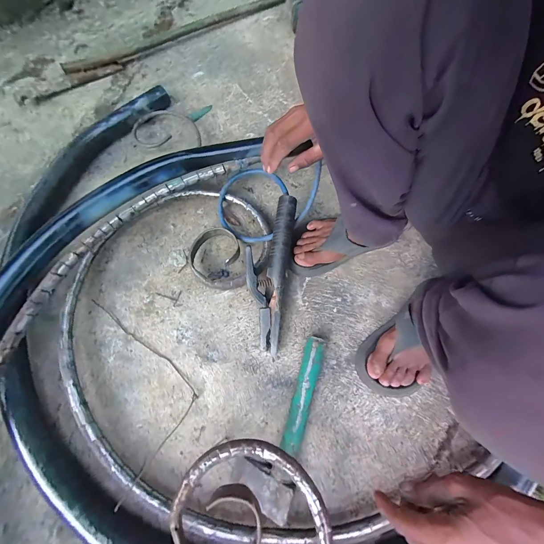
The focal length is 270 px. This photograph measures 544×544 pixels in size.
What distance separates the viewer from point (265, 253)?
512mm

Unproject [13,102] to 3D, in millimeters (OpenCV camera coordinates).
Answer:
(-634, -415, 658)

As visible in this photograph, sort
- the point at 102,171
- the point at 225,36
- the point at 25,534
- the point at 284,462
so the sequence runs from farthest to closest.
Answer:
1. the point at 225,36
2. the point at 102,171
3. the point at 25,534
4. the point at 284,462

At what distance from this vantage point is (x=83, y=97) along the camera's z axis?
670 mm

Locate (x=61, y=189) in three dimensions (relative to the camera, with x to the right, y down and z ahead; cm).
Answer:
(-42.3, -16.5, 53.9)

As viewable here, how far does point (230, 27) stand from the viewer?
771 mm

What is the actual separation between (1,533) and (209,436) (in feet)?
1.041

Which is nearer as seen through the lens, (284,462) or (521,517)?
(521,517)

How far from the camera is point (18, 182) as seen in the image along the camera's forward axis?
0.583m

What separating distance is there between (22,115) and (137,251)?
0.482m

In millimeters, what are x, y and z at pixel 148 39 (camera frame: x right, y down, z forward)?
(-342, -646, 745)

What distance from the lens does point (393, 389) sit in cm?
44.3

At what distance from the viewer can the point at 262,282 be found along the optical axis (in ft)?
1.591

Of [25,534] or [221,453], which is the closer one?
[221,453]

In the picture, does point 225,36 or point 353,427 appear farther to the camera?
point 225,36

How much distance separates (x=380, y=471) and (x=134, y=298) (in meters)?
0.513

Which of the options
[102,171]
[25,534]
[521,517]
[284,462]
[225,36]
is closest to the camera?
[521,517]

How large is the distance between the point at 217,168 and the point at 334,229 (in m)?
0.241

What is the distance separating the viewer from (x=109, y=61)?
68.7cm

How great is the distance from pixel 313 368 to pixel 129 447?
1.041ft

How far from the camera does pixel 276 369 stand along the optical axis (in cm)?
47.1

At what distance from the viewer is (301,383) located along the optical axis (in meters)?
0.437

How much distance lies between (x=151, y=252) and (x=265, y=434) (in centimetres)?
39.5
